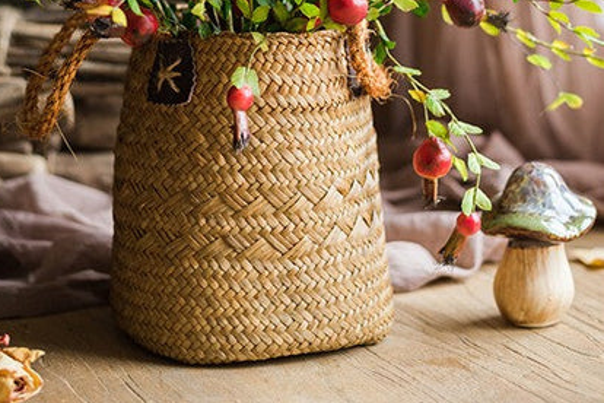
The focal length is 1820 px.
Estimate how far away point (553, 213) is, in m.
1.21
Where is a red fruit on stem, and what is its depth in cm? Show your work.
Pixel: (432, 165)
Edges: (429, 203), (434, 136)
Size in pixels = √((434 − 429)² + (203 − 136)²) = 67 px
True size ≈ 4.2 cm
Depth = focal length × true size / size in pixels = 1820 × 4.2 / 67 = 114.1 cm
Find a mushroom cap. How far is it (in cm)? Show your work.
Pixel: (539, 208)
Edges: (483, 213), (595, 210)
Size in pixels = √((595 − 483)² + (213 − 210)²) = 112 px
True size ≈ 7.5 cm
Depth = focal length × true size / size in pixels = 1820 × 7.5 / 112 = 121.9 cm
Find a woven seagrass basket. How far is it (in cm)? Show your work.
Pixel: (250, 208)
Edges: (241, 359), (267, 35)
Size in pixels = √((267 − 241)² + (359 − 35)²) = 325 px
True size ≈ 20.7 cm
Depth = focal length × true size / size in pixels = 1820 × 20.7 / 325 = 115.9 cm
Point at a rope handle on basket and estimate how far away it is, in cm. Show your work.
Pixel: (59, 76)
Edges: (28, 136), (83, 13)
Size in pixels = √((83 − 28)² + (136 − 13)²) = 135 px
True size ≈ 8.7 cm
Depth = focal length × true size / size in pixels = 1820 × 8.7 / 135 = 117.3 cm
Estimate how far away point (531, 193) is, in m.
1.22
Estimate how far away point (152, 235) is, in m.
1.18
